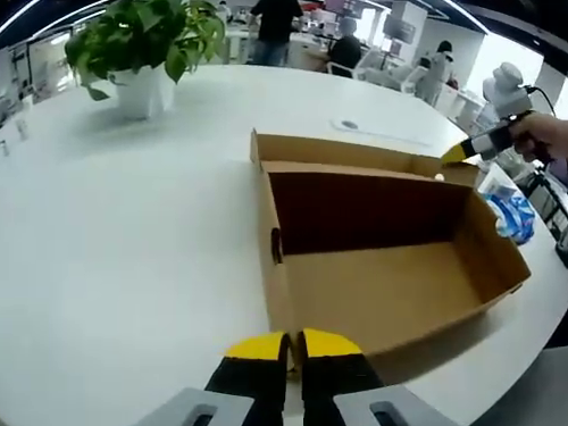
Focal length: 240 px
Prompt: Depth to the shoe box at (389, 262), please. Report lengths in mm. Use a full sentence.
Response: Measured from the camera, the shoe box at (389, 262) is 242 mm away.

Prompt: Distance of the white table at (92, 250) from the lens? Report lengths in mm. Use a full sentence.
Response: Along the camera's viewing axis, the white table at (92, 250) is 214 mm out.

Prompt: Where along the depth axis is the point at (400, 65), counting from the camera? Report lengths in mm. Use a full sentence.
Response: The point at (400, 65) lies at roughly 2516 mm from the camera.

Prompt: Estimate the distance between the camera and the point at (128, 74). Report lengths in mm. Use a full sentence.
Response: Looking through the camera, the point at (128, 74) is about 340 mm away.

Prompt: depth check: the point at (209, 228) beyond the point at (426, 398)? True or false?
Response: true

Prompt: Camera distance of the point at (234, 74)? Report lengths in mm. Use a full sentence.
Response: Measured from the camera, the point at (234, 74) is 747 mm away.

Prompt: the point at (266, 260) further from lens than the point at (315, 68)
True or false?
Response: false

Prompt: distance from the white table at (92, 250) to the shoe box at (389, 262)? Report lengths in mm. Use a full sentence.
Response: Going straight from the white table at (92, 250) to the shoe box at (389, 262) covers 344 mm.

